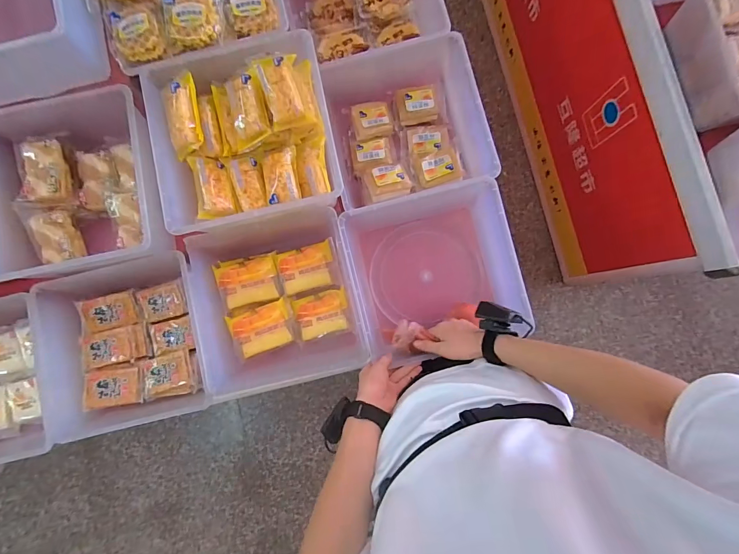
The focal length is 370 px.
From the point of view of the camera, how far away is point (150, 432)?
1.445 m

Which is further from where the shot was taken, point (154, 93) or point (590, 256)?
point (590, 256)

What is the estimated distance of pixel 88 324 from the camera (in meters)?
0.743

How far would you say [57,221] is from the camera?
0.676 m

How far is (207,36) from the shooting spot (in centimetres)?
61.6

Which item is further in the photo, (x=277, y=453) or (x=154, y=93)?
(x=277, y=453)

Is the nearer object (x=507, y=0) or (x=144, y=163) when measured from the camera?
(x=144, y=163)

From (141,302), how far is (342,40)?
2.281 ft

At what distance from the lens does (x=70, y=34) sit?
0.580 meters

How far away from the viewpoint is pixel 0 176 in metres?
0.655

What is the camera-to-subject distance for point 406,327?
2.228 ft

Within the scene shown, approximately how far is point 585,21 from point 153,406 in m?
1.472

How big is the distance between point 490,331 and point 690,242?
66.5 centimetres

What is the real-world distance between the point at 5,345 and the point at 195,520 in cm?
104.8

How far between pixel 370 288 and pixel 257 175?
1.057ft

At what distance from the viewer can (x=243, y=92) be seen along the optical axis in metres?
0.635

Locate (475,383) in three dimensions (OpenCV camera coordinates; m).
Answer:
(0.146, 0.147, 0.509)

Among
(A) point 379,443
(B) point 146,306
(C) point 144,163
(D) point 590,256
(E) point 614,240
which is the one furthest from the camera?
(D) point 590,256

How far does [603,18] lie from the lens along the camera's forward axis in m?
0.984

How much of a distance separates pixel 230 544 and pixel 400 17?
5.929 ft

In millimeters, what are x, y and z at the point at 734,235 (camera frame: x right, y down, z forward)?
(766, -88, 779)

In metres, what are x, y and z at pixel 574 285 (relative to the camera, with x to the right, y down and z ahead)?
(0.811, 0.035, 1.464)

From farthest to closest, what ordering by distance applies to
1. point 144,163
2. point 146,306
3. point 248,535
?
point 248,535
point 146,306
point 144,163
